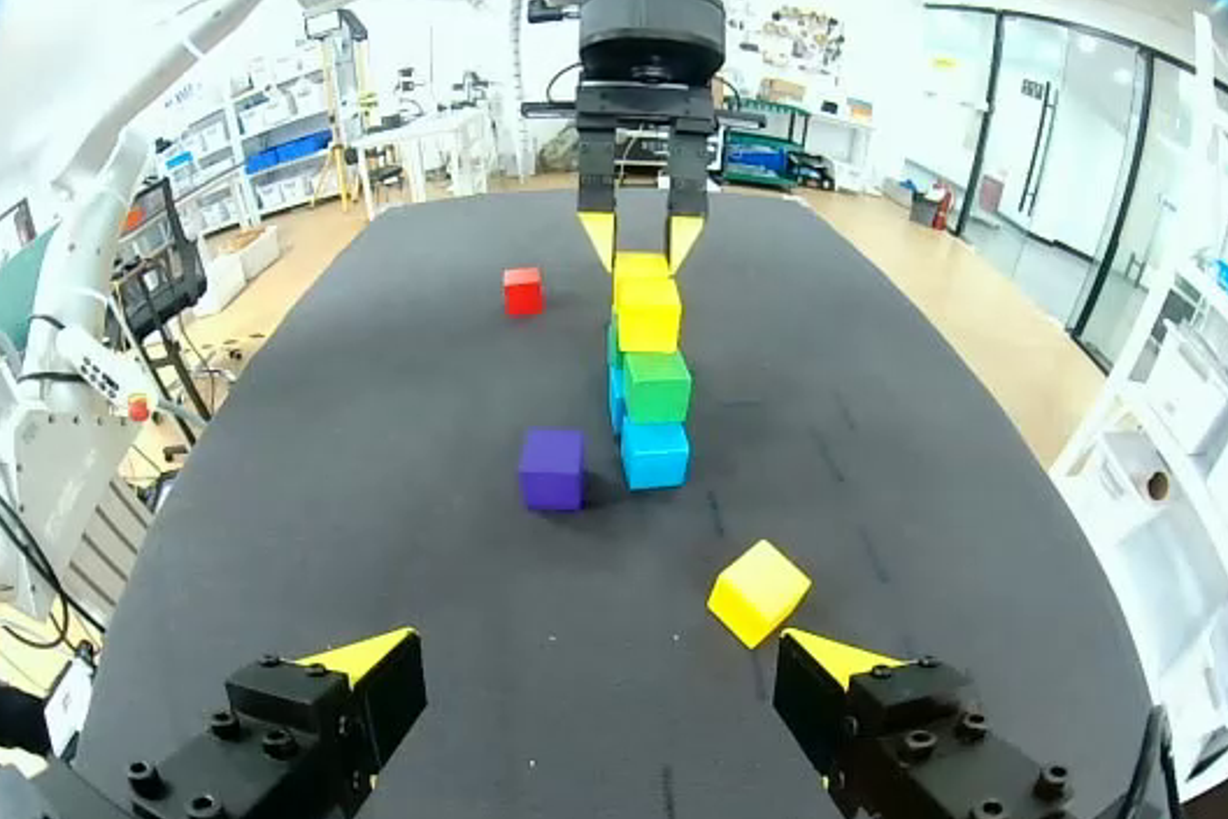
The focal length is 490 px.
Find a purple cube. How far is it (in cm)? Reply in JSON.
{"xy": [552, 459], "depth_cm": 24.1}
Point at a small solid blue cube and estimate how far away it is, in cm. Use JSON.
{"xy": [657, 447], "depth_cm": 25.1}
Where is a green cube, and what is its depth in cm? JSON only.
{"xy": [657, 378], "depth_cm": 24.1}
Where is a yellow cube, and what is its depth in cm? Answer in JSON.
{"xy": [754, 596], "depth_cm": 19.0}
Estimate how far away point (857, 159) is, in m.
3.75
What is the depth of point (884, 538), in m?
0.25
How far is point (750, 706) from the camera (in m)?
0.19
